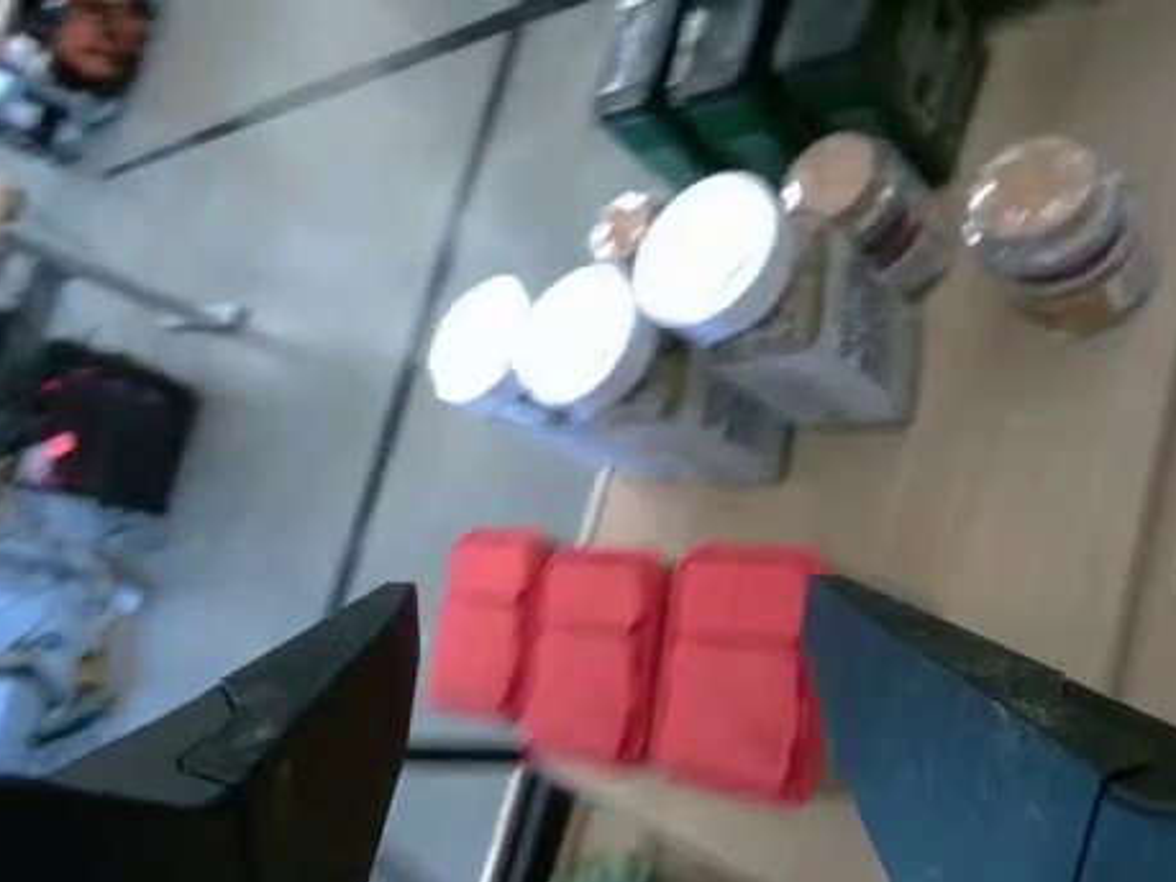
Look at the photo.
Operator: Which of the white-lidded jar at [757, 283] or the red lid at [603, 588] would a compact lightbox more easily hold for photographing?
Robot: the red lid
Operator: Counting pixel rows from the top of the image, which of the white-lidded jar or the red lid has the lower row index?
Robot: the white-lidded jar
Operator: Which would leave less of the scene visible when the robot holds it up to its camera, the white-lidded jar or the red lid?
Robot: the white-lidded jar
